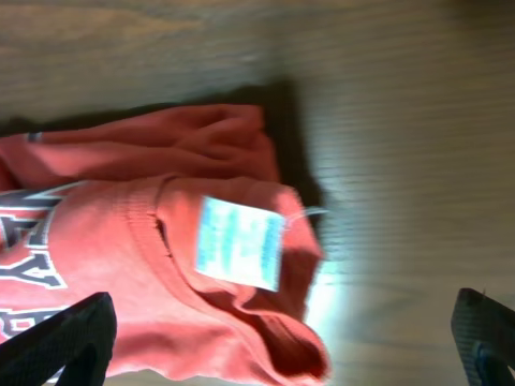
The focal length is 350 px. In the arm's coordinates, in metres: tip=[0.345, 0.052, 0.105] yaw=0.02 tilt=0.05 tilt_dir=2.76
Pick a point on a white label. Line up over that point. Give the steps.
White label: pixel (239, 229)
Where the gripper would land: (286, 227)
Error right in the picture ≈ -0.019 m
Error up in the picture ≈ -0.001 m
Picture right, in the arm's axes = (cos(yaw), sin(yaw)) = (cos(0.02), sin(0.02)) = (1.000, 0.020)
Picture up, in the arm's axes = (-sin(yaw), cos(yaw)) = (-0.020, 1.000)
Move = error right × picture right + error up × picture up = -0.019 × (1.000, 0.020) + (-0.001) × (-0.020, 1.000) = (-0.019, -0.001) m
Target = tip + move = (0.345, 0.052) + (-0.019, -0.001) = (0.326, 0.051) m
Distance to move = √((-0.019)² + (-0.001)²) = 0.019 m
Lined up to begin with (within 0.02 m)? 0.019 < 0.02, so yes
